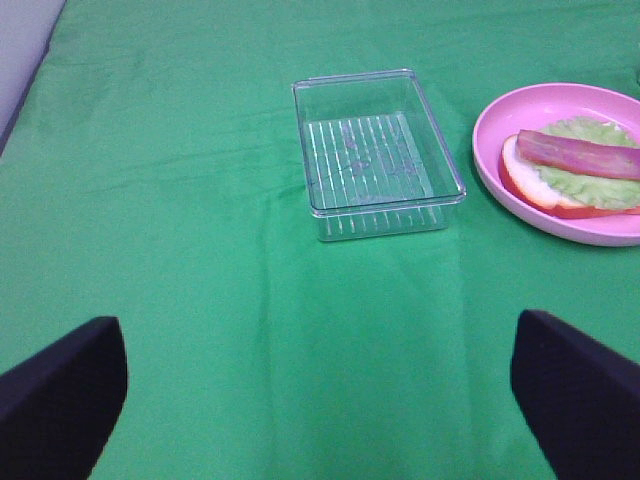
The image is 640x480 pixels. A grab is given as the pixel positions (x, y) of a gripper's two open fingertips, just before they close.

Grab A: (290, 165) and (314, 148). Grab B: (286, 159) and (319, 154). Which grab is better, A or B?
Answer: B

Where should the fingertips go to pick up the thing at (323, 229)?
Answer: [[407, 152], [452, 147]]

